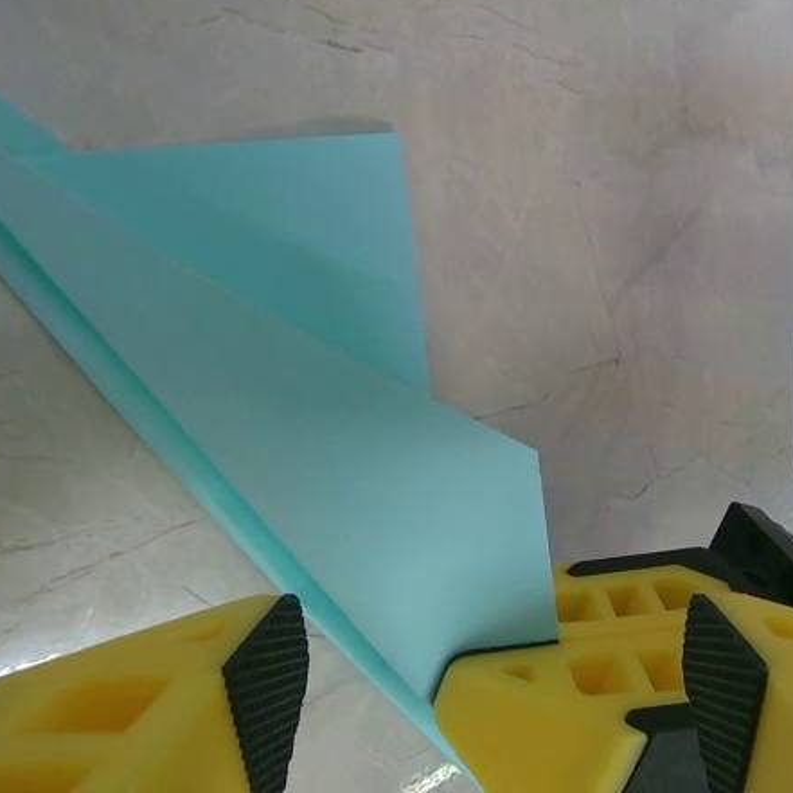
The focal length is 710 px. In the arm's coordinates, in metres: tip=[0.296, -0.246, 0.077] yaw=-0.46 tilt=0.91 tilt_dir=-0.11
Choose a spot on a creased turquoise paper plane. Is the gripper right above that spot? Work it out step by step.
Creased turquoise paper plane: at (229, 285)
Spot straight below the gripper: (300, 544)
Error right in the picture ≈ -0.001 m
Error up in the picture ≈ 0.043 m
Picture right, in the arm's axes = (cos(yaw), sin(yaw)) = (cos(-0.46), sin(-0.46)) = (0.896, -0.444)
Picture up, in the arm's axes = (-sin(yaw), cos(yaw)) = (0.444, 0.896)
Move = error right * picture right + error up * picture up = -0.001 * (0.896, -0.444) + 0.043 * (0.444, 0.896) = (0.018, 0.039) m
Goal = tip + move = (0.296, -0.246) + (0.018, 0.039) = (0.314, -0.207) m
Length of the move = sqrt(0.018^2 + 0.039^2) = 0.043 m
Lined up (within 0.02 m)? 0.043 >= 0.02, so no
